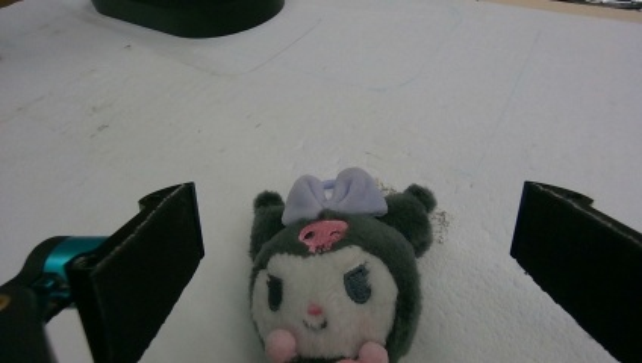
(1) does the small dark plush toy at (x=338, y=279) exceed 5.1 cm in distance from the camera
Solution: yes
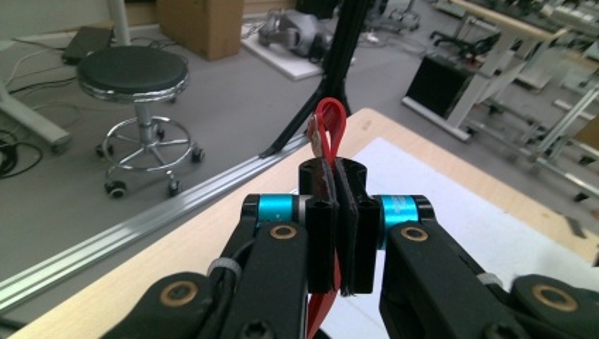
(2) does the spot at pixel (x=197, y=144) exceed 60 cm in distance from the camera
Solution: yes
